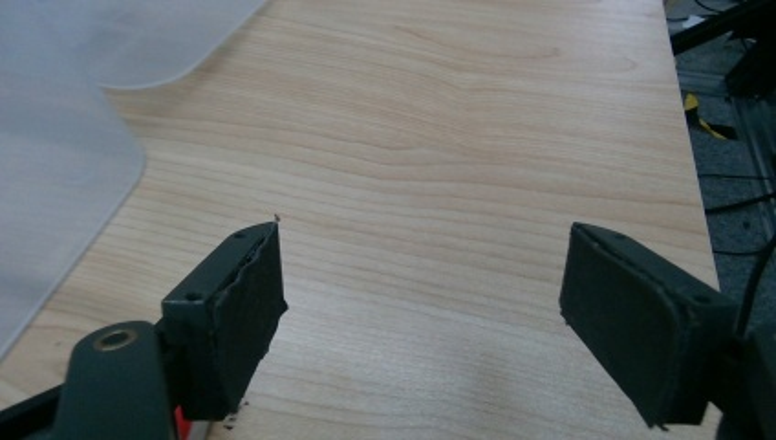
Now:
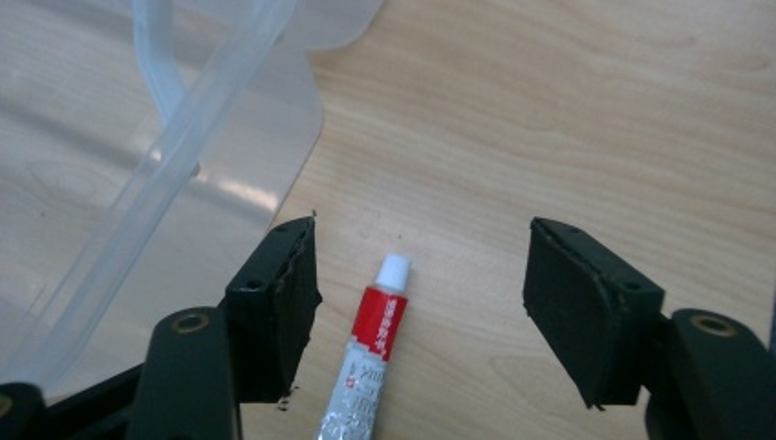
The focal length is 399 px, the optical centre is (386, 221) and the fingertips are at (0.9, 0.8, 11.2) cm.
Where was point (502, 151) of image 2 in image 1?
[360, 176]
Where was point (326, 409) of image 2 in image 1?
out of view
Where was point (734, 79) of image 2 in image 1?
[607, 80]
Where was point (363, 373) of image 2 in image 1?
out of view
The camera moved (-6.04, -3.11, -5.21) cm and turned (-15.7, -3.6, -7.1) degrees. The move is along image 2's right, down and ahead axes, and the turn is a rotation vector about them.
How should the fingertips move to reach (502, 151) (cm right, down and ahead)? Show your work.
In image 1: (360, 176)
Lens distortion: small
Corrected for the turn = (360, 176) rotated by (15.7, 3.6, 7.1) degrees = (398, 58)
Parallax in x = 398 − 502 = -104 px
Pixels from centre = 398 − 386 = 12 px
Depth = (focal length × move right − pixels from centre × move ahead) ÷ parallax = (399 × (-6.04) − 12 × (-5.21)) ÷ (-104) = (-2409.96 − (-62.52)) ÷ (-104) = -2347.44 ÷ (-104) = 22.6 cm
Right of the camera = (x − centre x) × depth ÷ focal length = (502 − 386) × 22.6 ÷ 399 = 6.6 cm
Down from the camera = (y − centre y) × depth ÷ focal length = (151 − 221) × 22.6 ÷ 399 = -4.0 cm
From the fingertips = (right, down, depth) − fingertips = (6.6, -4.0, 22.6) − (0.9, 0.8, 11.2) = (5.7, -4.8, 11.4) cm
Between the fingers? no
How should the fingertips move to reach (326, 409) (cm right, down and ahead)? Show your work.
In image 1: out of view, so can't triangulate
Depth by eye ≈ 17.8 cm
Right of the camera = (x − centre x) × depth ÷ focal length = (326 − 386) × 17.8 ÷ 399 = -2.7 cm
Down from the camera = (y − centre y) × depth ÷ focal length = (409 − 221) × 17.8 ÷ 399 = 8.4 cm
From the fingertips = (right, down, depth) − fingertips = (-2.7, 8.4, 17.8) − (0.9, 0.8, 11.2) = (-3.6, 7.6, 6.6) cm
Between the fingers? no
